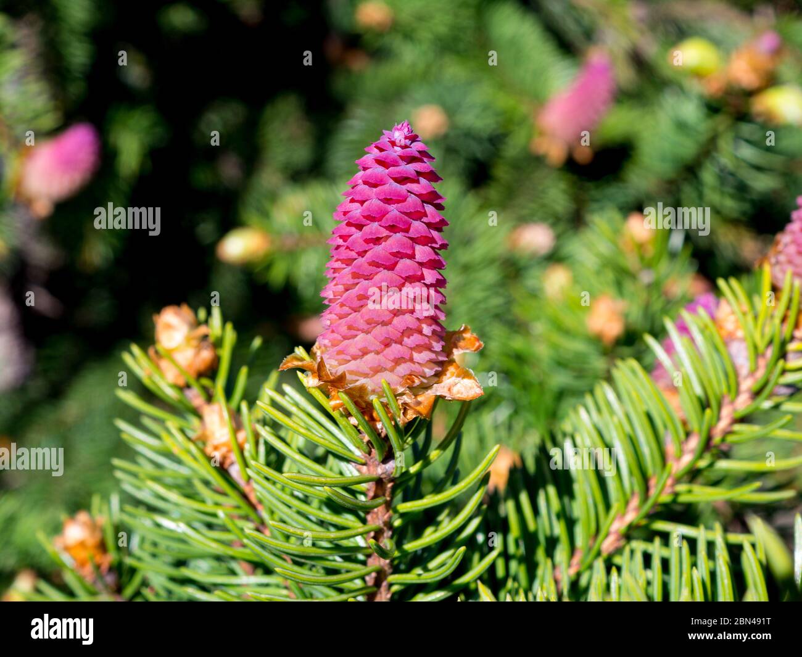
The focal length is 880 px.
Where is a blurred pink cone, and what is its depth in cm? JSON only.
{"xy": [576, 113], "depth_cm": 25.7}
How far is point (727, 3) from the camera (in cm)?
30.1
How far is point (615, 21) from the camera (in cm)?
27.3
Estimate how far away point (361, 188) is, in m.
0.113
